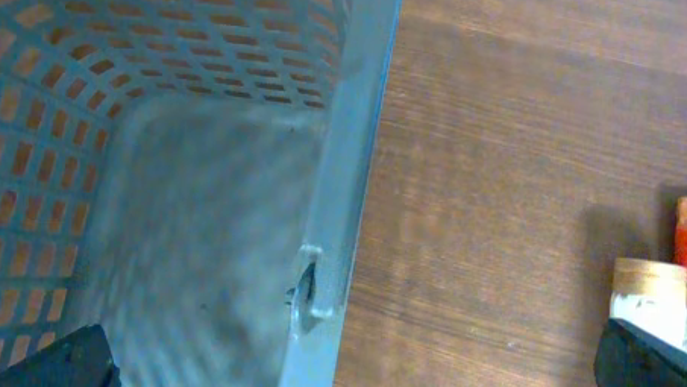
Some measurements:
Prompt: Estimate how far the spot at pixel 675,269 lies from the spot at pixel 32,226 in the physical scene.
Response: 47.8 cm

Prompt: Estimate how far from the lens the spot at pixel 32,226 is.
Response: 37.2 cm

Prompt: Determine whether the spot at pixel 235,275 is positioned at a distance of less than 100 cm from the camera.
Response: Yes

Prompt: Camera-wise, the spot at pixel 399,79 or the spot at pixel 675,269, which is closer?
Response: The spot at pixel 675,269

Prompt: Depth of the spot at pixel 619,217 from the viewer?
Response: 40.2 cm

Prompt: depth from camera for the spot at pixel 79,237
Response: 41.8 cm

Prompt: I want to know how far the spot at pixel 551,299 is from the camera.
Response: 40.1 cm

